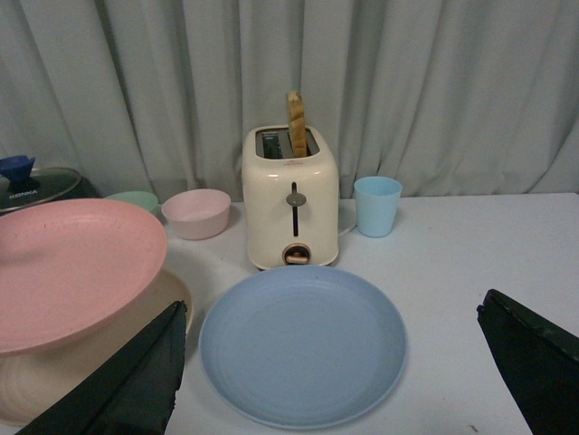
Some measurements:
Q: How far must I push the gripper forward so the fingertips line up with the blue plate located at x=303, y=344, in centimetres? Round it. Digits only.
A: 21
